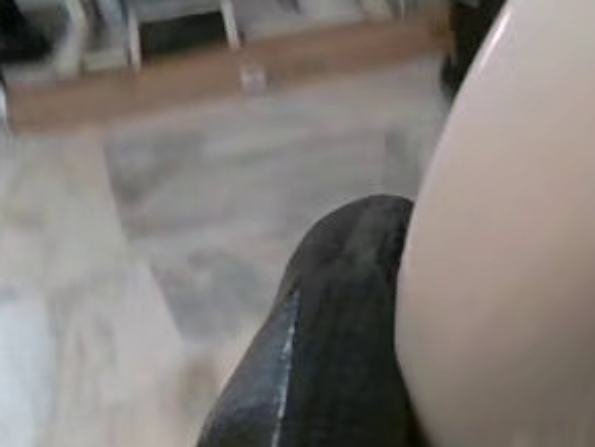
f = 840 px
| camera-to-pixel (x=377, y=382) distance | 0.061 m. |
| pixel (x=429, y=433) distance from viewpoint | 0.061 m. |
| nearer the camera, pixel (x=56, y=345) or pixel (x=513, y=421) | Pixel (x=513, y=421). |
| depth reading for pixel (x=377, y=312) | 0.065 m. |
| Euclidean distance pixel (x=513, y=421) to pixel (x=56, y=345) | 1.253 m. |
